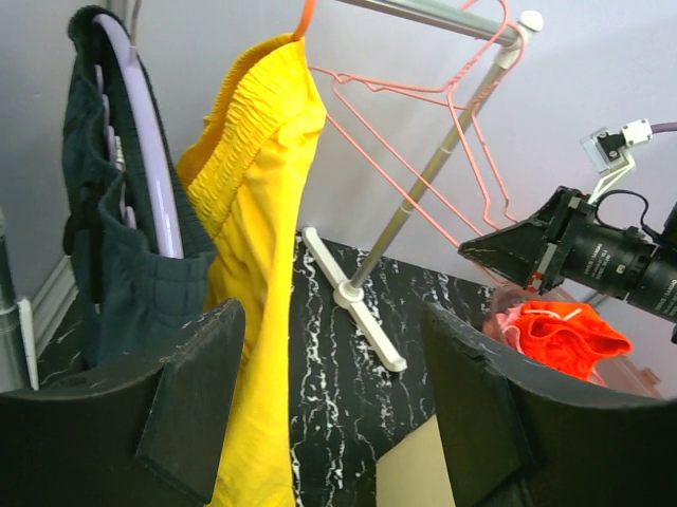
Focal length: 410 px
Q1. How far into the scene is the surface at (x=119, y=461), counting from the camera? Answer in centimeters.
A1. 6.8 cm

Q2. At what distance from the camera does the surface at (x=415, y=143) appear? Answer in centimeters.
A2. 78.7 cm

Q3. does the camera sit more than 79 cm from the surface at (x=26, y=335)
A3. No

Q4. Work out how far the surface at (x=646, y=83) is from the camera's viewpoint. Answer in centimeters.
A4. 70.6 cm

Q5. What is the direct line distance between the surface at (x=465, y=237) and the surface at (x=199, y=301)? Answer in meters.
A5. 0.827 m

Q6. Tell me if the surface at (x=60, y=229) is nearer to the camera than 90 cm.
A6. Yes

